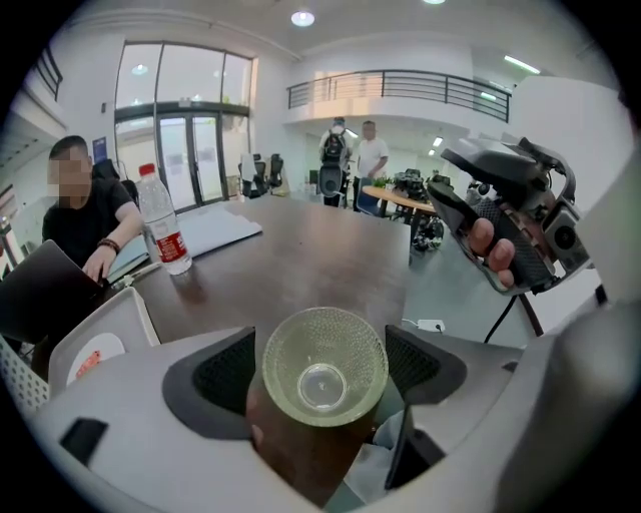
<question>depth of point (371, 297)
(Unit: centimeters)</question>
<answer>25.4 cm</answer>
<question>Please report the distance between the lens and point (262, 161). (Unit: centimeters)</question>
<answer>241.4 cm</answer>
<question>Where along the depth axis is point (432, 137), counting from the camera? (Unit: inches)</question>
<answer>126.4 in</answer>
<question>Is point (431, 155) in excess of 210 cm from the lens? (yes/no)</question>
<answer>yes</answer>
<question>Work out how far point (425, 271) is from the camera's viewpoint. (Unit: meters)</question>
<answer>1.770 m</answer>
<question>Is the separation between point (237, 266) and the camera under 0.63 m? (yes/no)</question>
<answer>yes</answer>
